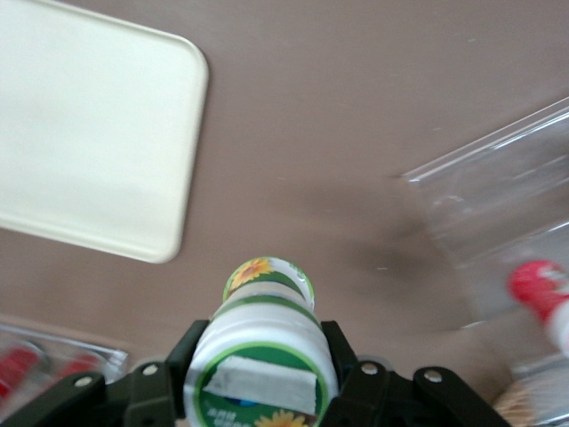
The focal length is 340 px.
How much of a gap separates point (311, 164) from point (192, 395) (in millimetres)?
321

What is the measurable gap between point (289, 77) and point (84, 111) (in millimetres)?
237

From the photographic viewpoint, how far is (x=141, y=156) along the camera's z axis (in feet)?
1.33

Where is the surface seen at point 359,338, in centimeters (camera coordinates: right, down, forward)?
(10.0, 17.5, 48.1)

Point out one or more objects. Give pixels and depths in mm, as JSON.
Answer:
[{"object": "tray", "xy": [88, 133], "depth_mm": 397}, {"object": "stand", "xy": [498, 205], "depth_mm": 416}, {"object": "green gum", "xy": [264, 343], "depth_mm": 115}]

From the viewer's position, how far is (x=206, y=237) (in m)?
0.44

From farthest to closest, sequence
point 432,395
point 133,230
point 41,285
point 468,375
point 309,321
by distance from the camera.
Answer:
point 468,375
point 41,285
point 133,230
point 309,321
point 432,395

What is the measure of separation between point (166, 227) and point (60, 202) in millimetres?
136

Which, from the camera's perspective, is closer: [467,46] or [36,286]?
[467,46]

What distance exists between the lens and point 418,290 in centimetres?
45.5

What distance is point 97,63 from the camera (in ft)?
1.22

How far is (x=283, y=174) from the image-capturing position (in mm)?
411

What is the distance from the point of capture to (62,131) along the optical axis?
39.6cm

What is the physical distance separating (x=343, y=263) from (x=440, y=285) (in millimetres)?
134

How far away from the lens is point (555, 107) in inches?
14.99

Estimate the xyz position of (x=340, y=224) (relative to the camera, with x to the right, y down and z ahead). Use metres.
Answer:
(0.064, 0.013, 0.429)

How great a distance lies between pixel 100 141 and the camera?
1.311ft

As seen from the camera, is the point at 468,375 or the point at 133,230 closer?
the point at 133,230
